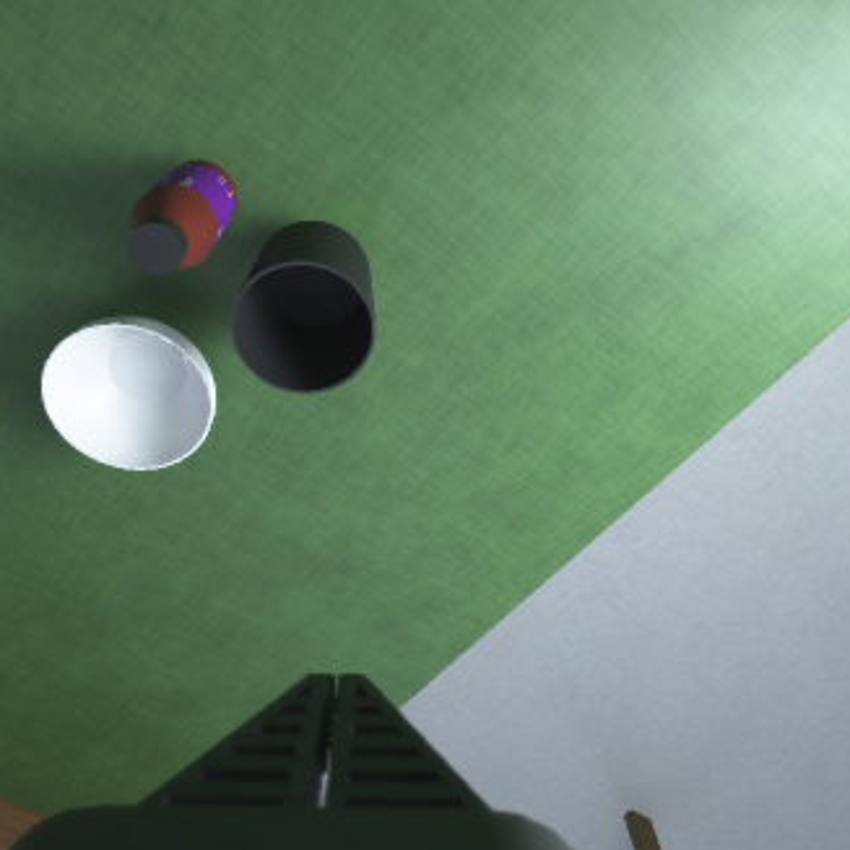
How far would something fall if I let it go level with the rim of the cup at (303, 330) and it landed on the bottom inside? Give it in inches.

3.9

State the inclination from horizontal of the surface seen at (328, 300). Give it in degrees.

0

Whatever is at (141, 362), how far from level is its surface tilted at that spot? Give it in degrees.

0

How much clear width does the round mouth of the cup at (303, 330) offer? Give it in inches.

3.4

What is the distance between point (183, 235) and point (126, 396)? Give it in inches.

8.6

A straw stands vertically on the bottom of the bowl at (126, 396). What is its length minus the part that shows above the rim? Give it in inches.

2.0

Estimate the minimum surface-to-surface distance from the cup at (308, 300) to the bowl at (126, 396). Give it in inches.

1.9

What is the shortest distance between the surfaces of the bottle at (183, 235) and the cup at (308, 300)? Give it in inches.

1.1

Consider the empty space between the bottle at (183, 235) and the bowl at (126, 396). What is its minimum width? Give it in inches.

2.4

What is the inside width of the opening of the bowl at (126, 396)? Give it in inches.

4.6

